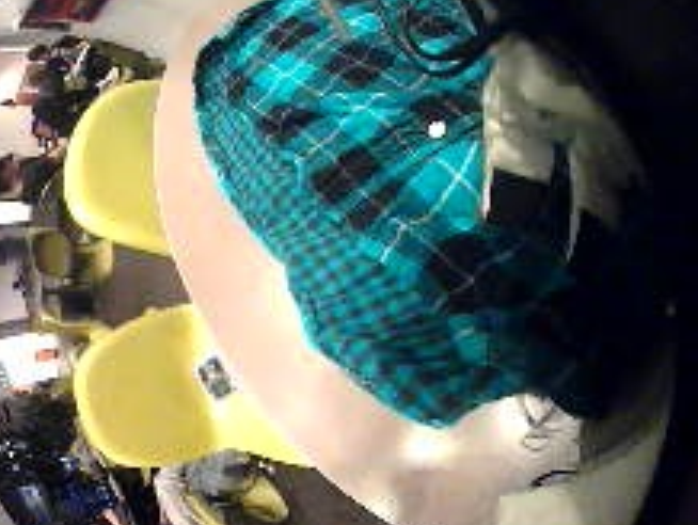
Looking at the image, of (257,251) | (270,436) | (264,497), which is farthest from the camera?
(264,497)

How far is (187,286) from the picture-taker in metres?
0.209

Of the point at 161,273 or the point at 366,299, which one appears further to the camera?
the point at 161,273

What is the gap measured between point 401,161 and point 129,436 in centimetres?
76.9

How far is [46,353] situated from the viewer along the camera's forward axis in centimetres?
143.0

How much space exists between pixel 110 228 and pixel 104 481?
4.735 feet

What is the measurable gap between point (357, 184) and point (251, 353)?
152 millimetres

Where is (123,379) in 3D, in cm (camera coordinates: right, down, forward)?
(-56.7, 28.0, 37.6)

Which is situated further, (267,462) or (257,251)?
(267,462)

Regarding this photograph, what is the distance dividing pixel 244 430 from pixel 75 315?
10.063 feet

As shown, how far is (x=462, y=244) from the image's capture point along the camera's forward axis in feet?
0.455

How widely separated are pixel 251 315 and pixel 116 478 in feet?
4.696

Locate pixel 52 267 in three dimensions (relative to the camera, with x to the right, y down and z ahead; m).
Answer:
(-2.347, -0.192, 1.006)

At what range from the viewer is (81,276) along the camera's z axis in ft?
4.561

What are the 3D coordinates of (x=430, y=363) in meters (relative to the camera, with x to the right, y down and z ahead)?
(0.051, 0.055, 0.139)

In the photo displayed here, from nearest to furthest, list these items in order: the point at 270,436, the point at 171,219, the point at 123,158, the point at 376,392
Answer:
the point at 376,392 → the point at 171,219 → the point at 123,158 → the point at 270,436

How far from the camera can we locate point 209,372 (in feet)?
1.815

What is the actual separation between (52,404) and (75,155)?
3.482 m

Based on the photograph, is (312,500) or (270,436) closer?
(270,436)

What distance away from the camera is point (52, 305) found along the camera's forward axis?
52.45 inches

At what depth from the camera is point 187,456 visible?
0.418 meters

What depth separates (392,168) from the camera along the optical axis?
0.148 meters

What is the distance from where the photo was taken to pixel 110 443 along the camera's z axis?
26.7 cm
